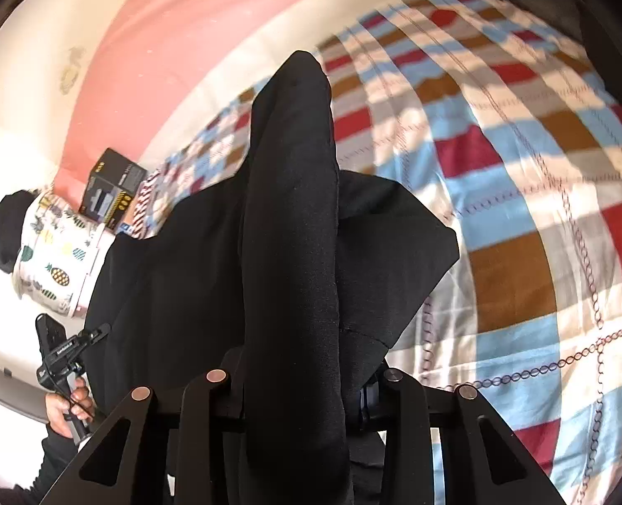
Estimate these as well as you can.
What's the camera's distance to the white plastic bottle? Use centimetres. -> Not in view
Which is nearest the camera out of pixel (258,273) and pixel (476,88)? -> Pixel (258,273)
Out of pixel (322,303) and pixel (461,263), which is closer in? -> Pixel (322,303)
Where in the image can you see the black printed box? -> (112,187)
